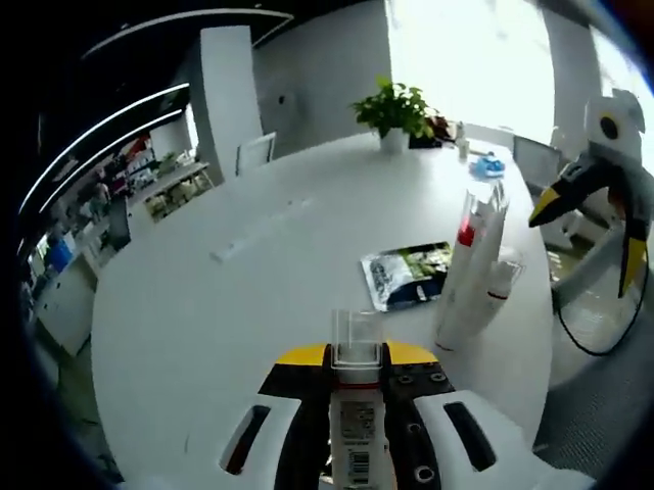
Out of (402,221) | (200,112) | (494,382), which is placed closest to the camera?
(494,382)

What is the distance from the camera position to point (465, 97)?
146.2 cm

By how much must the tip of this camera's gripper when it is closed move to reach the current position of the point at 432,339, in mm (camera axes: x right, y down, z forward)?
(100, 52, 100)

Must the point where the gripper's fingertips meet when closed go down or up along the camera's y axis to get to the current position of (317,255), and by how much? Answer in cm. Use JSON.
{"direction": "up", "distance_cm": 4.3}

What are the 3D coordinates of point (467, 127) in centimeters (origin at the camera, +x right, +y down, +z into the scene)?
(111.1, -116.7, 156.8)

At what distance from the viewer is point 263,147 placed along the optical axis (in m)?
1.105

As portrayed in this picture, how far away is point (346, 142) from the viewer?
1247 mm

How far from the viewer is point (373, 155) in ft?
2.946

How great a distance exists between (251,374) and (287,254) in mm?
221

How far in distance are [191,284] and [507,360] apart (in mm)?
516

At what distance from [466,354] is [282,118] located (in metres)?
3.208

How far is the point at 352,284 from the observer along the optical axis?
30.8cm

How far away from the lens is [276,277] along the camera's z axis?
333mm

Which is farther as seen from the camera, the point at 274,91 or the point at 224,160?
the point at 274,91

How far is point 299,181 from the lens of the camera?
69.9cm

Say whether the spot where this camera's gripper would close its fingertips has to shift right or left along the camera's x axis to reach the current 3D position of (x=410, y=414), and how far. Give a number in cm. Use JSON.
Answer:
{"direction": "right", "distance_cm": 2.2}

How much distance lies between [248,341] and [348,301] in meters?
0.145

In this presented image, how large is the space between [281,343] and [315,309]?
0.065 metres

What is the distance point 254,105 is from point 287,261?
2.687 meters

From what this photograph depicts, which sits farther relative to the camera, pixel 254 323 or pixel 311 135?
pixel 311 135

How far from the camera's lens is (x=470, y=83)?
134.1 centimetres

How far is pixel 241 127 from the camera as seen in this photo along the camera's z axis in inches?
80.57

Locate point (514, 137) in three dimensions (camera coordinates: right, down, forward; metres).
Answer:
(1.045, -0.721, 0.926)

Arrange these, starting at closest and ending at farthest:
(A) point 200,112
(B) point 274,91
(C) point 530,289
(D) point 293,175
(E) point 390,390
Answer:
(E) point 390,390, (C) point 530,289, (D) point 293,175, (A) point 200,112, (B) point 274,91

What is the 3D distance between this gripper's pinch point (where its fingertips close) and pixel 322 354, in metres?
0.032

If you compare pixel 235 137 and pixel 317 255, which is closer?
pixel 317 255

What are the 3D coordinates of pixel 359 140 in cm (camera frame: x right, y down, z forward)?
(6.5, -72.1, 127.8)
